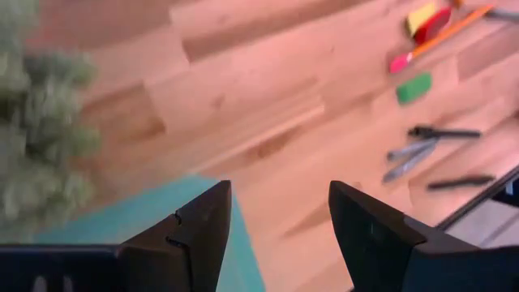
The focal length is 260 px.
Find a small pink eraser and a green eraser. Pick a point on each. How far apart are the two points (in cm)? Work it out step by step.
Small pink eraser: pixel (399, 64), depth: about 29.2 cm
Green eraser: pixel (415, 88), depth: about 31.6 cm
Difference across the image: about 3.8 cm
Depth difference = 31.6 - 29.2 = 2.4 cm
Total distance = sqrt(difference across the image^2 + depth difference^2) = sqrt(3.8^2 + 2.4^2) = 4.5 cm
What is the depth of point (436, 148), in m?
0.350
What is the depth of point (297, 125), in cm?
26.5
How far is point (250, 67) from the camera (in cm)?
23.8
